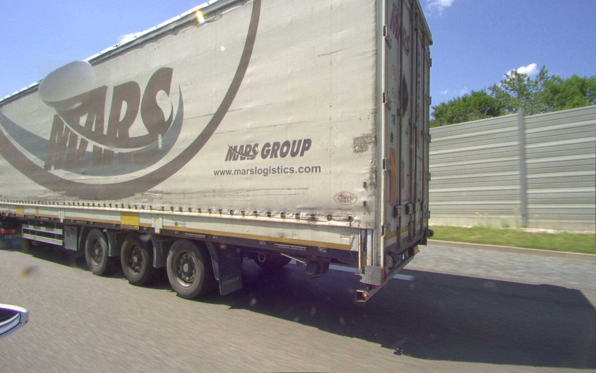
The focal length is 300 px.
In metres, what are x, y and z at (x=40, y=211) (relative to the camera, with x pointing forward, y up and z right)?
(7.06, -0.42, -5.98)

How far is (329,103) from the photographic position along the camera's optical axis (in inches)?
124

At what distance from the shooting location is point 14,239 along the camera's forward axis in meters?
8.30

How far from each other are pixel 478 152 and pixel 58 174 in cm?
1301

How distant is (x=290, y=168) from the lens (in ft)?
11.1

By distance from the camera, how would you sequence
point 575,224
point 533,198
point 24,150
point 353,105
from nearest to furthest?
point 353,105 → point 24,150 → point 575,224 → point 533,198

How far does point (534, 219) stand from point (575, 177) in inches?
67.3

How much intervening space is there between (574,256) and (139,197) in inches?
348

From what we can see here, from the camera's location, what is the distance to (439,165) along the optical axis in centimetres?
364

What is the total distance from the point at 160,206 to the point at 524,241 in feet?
29.6

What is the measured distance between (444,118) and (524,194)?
864 cm

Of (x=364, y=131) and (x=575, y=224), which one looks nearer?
(x=364, y=131)

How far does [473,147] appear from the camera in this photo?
1164 cm

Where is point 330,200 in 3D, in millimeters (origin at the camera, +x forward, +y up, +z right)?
(3138, -77, 326)

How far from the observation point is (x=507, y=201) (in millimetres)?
10984

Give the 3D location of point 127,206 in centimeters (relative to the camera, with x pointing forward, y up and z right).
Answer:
(509, -23, -285)

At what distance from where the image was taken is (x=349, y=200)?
302cm

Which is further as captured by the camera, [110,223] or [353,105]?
[110,223]

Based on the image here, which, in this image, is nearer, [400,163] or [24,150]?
[400,163]

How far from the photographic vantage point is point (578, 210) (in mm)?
9745

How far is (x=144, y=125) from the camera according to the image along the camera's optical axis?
4.86 meters

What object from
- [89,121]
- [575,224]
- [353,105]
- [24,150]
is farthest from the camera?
[575,224]

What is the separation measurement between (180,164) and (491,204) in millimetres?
11282
